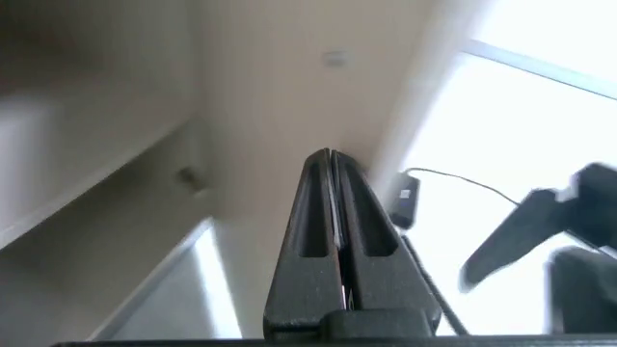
Camera distance of the spot at 162,207? (Unit: m) Just the number.
0.674

What's the depth of the spot at 121,100 in this frame? (Unit: m) Just the number.
0.486

checking depth order, the spot at 55,123 or the spot at 38,62 nearer the camera?
spot at 55,123

The spot at 70,160 is how far from the camera? (Unit: m) Just the number.
0.395

Straight-line distance, the spot at 38,62 to the spot at 96,84? (Unit: m) Just the number.
0.102

